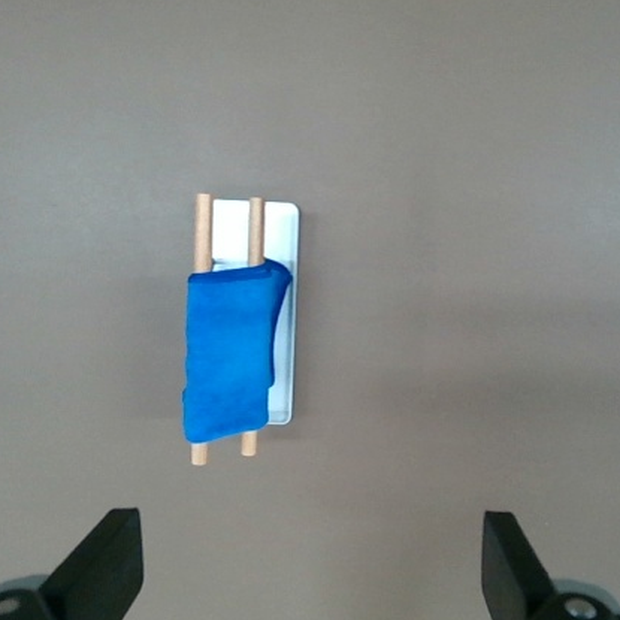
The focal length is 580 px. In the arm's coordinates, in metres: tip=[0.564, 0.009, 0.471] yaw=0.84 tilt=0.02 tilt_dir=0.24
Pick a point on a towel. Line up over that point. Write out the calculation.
Towel: pixel (227, 351)
Going straight down, the gripper lands at: (332, 341)
Gap right in the picture: about -0.091 m
Gap up in the picture: about 0.009 m
Picture right, in the arm's axes = (cos(yaw), sin(yaw)) = (cos(0.84), sin(0.84)) = (0.667, 0.745)
Picture up, in the arm's axes = (-sin(yaw), cos(yaw)) = (-0.745, 0.667)
Move = gap right * picture right + gap up * picture up = -0.091 * (0.667, 0.745) + 0.009 * (-0.745, 0.667) = (-0.067, -0.062) m
Target = tip + move = (0.564, 0.009) + (-0.067, -0.062) = (0.497, -0.053) m
Distance to move = sqrt((-0.067)^2 + (-0.062)^2) = 0.091 m
Lined up already (within 0.02 m)? 0.091 >= 0.02, so no
